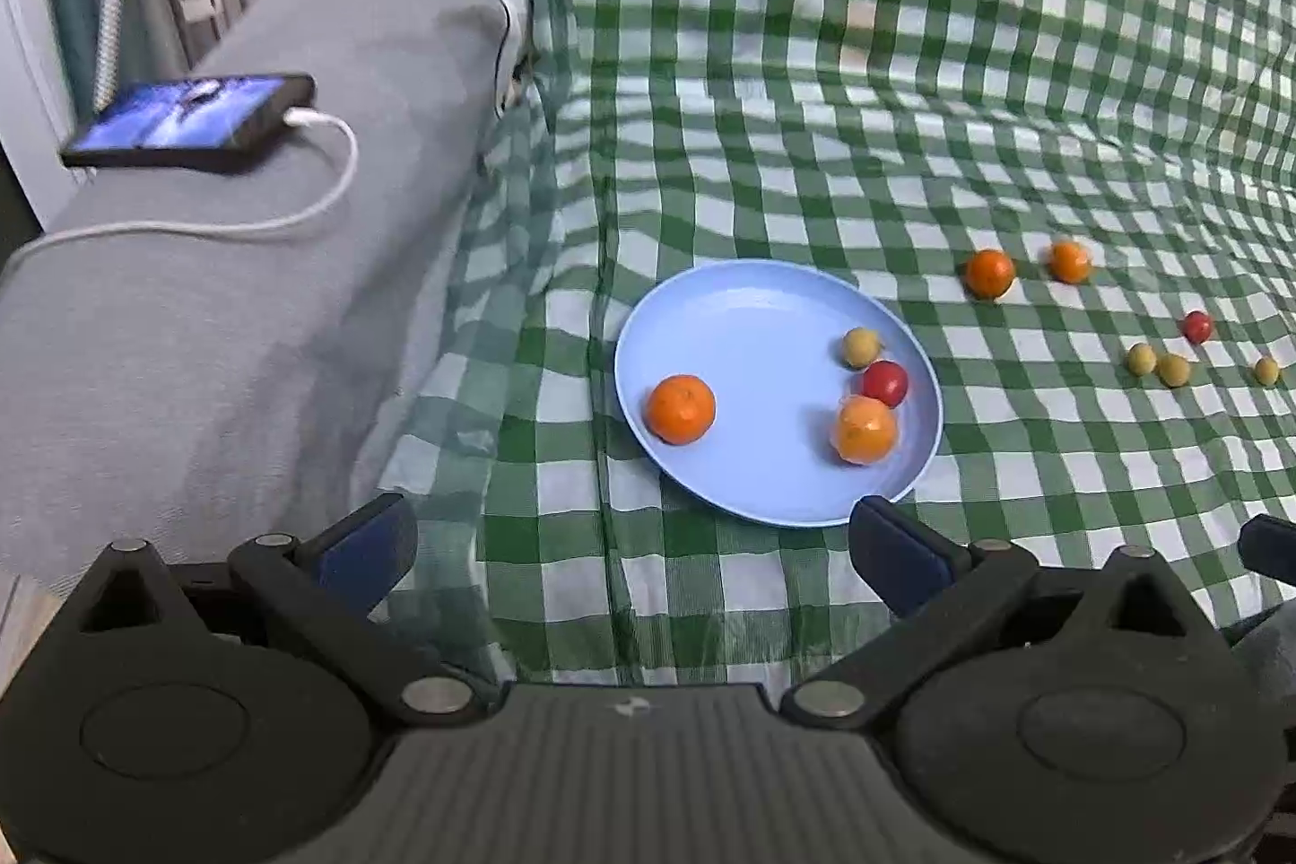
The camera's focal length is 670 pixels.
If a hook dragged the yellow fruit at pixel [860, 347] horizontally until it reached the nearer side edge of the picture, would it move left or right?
right
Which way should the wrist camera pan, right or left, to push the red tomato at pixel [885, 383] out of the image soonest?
left
